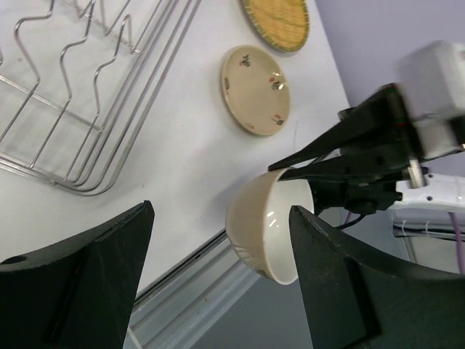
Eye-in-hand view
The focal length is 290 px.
What about the bowl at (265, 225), within 2.6 inches of the jaw tips? (yes/no)
no
What about the rack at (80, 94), within 20 inches of the jaw tips? (yes/no)
yes
